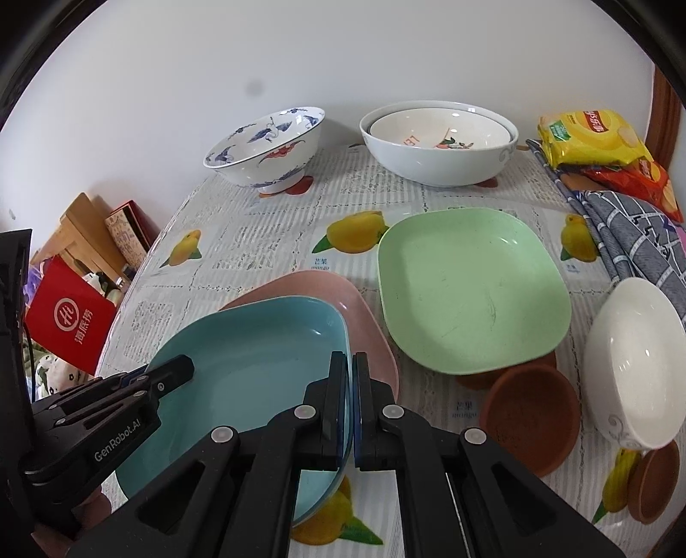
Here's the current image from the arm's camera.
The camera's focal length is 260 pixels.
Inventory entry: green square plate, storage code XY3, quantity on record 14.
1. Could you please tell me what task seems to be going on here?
Moving a blue plate
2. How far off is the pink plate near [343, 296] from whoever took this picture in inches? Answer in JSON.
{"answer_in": 7.3}
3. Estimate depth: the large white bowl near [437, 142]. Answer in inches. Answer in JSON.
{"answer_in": 12.7}
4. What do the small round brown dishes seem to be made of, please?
Clay or terracotta
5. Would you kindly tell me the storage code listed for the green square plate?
XY3
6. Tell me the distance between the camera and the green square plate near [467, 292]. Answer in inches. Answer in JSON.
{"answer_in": 7.8}
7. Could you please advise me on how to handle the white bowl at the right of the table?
Grip it gently but securely by the rim, and set it down softly so it doesn't chip.
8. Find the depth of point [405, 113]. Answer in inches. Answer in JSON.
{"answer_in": 12.4}
